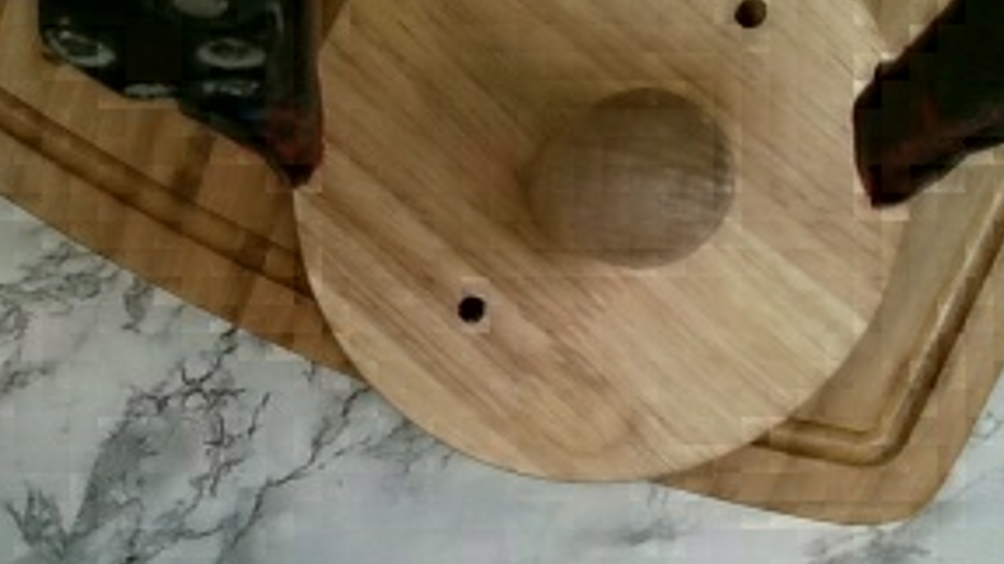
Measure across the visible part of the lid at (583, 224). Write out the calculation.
Real size ~ 13.3 cm
Edges: (299, 224), (900, 224)
Size in pixels = 900 - 299 = 601 px
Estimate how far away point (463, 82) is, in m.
0.23
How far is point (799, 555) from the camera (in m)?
0.31
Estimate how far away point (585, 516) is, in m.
0.31
